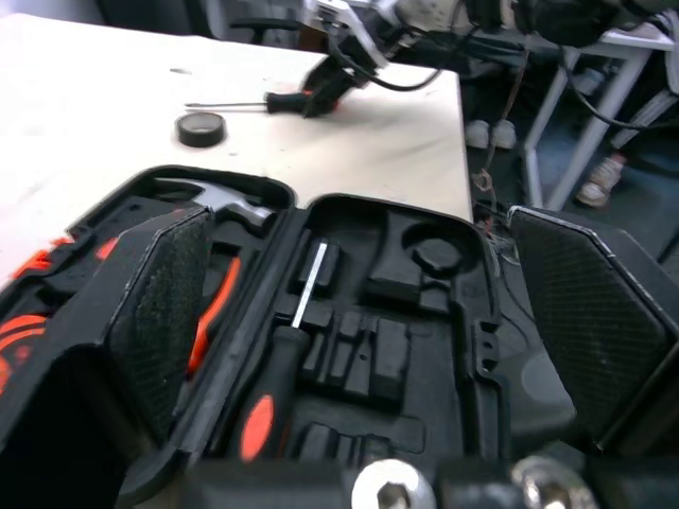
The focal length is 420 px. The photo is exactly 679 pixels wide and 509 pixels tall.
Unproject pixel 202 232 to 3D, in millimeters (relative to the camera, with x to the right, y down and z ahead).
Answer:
(-31, -5, 92)

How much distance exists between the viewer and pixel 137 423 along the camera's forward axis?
6.4 centimetres

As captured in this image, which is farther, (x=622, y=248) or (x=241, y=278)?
(x=241, y=278)

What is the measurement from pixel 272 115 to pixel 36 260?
12.00 inches

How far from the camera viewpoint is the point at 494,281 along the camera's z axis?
27.5cm

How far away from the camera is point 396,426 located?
226 millimetres

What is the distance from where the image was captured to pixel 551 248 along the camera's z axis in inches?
3.27

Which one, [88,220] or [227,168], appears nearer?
[88,220]

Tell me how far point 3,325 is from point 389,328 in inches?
8.52

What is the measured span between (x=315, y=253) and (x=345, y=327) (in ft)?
0.22

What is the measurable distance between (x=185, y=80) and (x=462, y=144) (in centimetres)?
37.5

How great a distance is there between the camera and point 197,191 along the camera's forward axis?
337 mm

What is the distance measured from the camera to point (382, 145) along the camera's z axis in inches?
17.66

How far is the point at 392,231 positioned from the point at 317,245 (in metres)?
0.06

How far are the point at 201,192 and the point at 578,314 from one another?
31.2cm

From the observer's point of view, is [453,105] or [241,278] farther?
[453,105]

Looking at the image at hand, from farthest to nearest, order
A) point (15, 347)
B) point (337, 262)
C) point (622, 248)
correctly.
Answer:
point (337, 262) > point (15, 347) > point (622, 248)

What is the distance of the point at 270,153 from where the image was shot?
427mm

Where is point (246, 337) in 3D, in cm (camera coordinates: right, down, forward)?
(-5.2, 4.6, 23.1)

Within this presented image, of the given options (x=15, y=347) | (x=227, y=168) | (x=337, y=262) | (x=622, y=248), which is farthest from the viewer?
(x=227, y=168)

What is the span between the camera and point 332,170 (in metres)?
0.41

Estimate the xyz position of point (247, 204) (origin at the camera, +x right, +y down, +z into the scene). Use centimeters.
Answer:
(-7.3, -3.9, 32.5)

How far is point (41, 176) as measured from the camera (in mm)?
376
